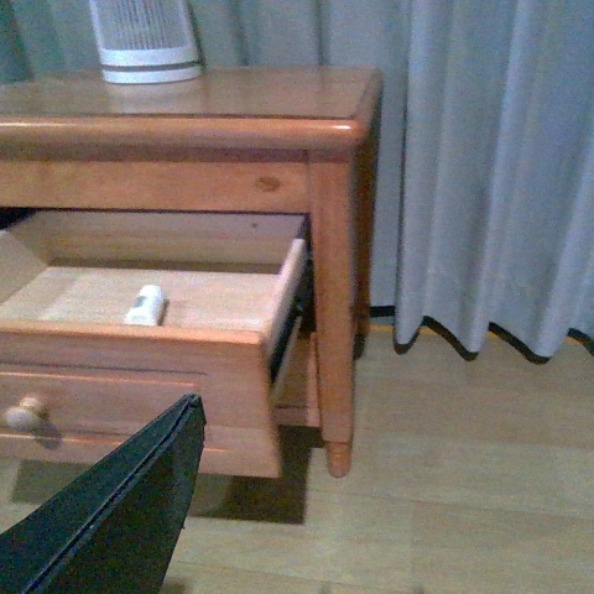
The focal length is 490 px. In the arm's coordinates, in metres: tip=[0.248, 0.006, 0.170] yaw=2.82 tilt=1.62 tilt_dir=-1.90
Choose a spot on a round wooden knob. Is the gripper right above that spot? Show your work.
Round wooden knob: pixel (24, 417)
Where the gripper would land: below the picture
Offset right in the picture ≈ -0.266 m
Offset up in the picture ≈ 0.206 m
Picture right, in the arm's axes = (cos(yaw), sin(yaw)) = (cos(2.82), sin(2.82)) = (-0.949, 0.316)
Picture up, in the arm's axes = (-sin(yaw), cos(yaw)) = (-0.316, -0.949)
Move = offset right * picture right + offset up * picture up = -0.266 * (-0.949, 0.316) + 0.206 * (-0.316, -0.949) = (0.187, -0.280) m
Target = tip + move = (0.248, 0.006) + (0.187, -0.280) = (0.435, -0.274) m
Distance to move = sqrt(0.187^2 + (-0.280)^2) = 0.337 m
Lined up (within 0.02 m)? 0.337 >= 0.02, so no
